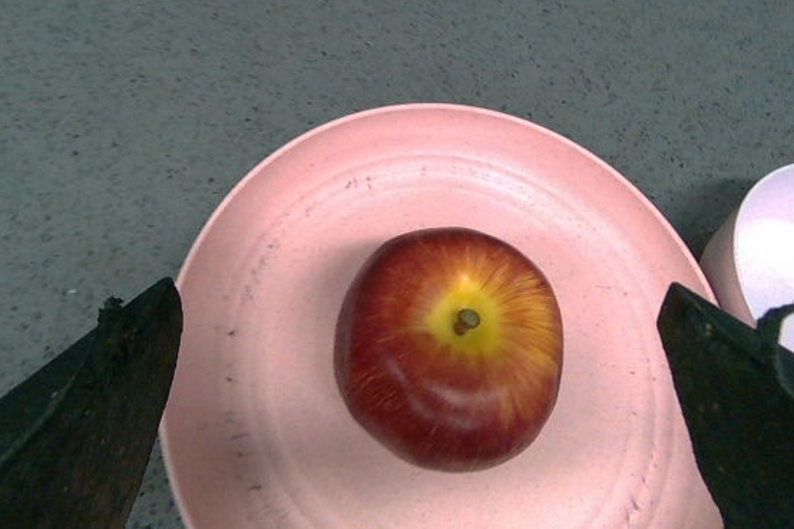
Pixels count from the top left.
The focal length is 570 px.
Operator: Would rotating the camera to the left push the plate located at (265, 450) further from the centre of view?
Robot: No
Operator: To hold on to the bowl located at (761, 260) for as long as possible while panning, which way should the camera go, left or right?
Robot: Right
